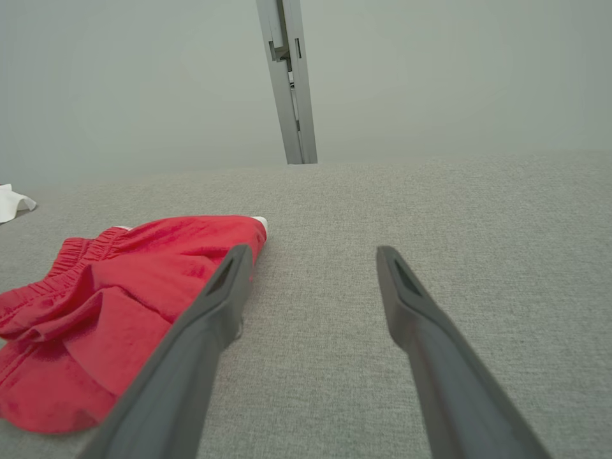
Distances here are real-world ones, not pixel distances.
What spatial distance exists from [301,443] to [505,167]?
0.359 metres

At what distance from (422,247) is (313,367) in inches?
5.20

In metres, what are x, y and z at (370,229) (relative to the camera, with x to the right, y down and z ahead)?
(0.058, 0.000, 0.284)

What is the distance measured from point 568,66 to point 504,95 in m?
0.115

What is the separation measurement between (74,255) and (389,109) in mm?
617

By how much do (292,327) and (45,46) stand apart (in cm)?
89.8

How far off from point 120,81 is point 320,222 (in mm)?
689

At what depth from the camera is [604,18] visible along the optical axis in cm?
52.1

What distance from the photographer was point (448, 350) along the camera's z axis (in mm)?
69

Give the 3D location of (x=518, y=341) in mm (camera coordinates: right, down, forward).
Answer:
(125, 66, 184)

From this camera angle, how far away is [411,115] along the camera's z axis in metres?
0.664

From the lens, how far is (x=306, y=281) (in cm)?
24.1

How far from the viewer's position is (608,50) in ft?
1.795

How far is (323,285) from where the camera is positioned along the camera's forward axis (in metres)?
0.236

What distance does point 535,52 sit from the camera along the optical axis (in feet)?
1.864

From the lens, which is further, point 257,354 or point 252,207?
point 252,207

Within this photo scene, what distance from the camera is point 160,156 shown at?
80.8 centimetres

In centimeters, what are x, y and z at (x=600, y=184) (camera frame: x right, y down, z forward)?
(29.5, -4.5, 30.9)

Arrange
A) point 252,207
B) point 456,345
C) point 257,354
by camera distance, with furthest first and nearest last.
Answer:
point 252,207, point 257,354, point 456,345

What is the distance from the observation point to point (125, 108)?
2.443 ft

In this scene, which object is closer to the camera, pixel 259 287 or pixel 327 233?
pixel 259 287

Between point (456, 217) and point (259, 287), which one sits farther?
point (456, 217)

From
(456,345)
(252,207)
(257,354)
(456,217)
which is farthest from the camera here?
(252,207)
